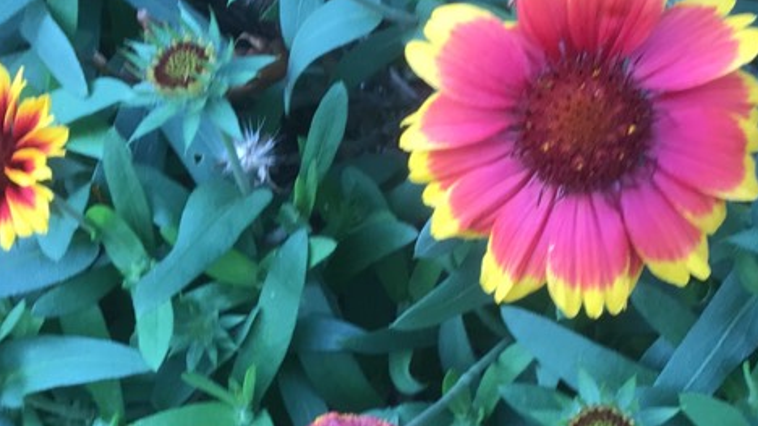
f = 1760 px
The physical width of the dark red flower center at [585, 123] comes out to 1 inch.
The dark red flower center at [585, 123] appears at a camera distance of 14 inches.
